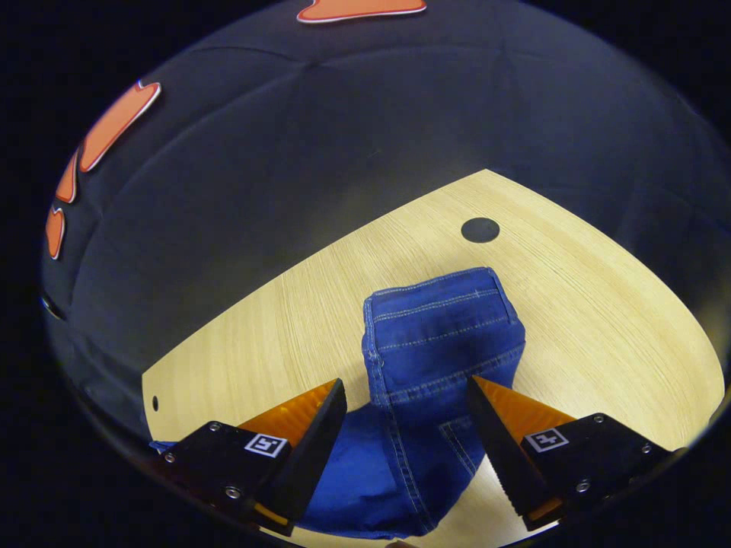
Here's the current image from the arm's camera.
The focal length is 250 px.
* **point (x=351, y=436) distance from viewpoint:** 179 mm
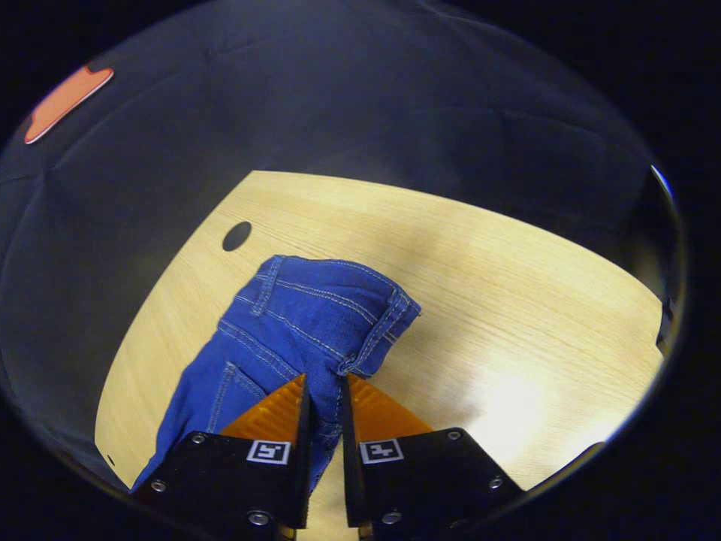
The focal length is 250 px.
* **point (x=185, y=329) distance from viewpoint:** 237 mm
